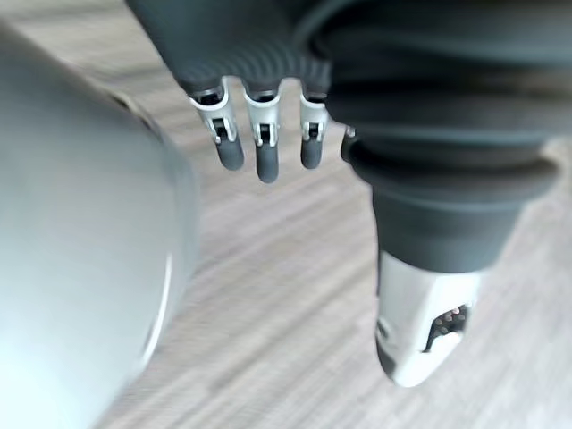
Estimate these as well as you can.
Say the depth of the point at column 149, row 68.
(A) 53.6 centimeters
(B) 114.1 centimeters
(A)
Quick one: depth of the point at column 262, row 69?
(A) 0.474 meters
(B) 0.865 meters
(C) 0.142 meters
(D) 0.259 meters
(C)
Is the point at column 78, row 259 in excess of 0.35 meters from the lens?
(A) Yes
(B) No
(B)
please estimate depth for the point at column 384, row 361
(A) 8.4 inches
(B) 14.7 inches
(A)
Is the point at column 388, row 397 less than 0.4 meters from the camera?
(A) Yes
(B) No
(B)
